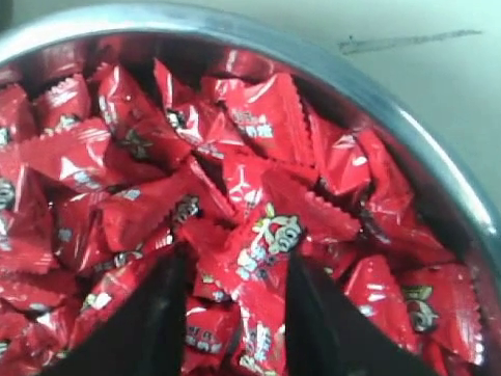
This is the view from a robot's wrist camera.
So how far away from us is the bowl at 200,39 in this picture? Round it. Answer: 14 cm
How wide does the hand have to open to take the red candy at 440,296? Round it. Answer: 2 cm
